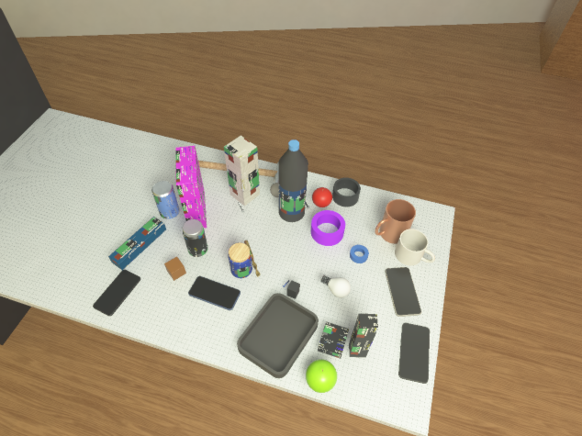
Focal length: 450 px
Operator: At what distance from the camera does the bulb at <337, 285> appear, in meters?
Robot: 1.27 meters
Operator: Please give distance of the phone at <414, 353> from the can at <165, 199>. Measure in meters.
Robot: 0.86 meters
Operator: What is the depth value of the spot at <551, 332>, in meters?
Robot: 1.98 meters
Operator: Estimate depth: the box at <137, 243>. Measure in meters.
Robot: 1.37 meters
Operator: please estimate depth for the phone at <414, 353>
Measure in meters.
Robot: 1.20 meters
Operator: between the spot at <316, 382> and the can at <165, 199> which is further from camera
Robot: the can at <165, 199>
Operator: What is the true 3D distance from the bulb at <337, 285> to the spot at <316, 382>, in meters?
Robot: 0.28 meters
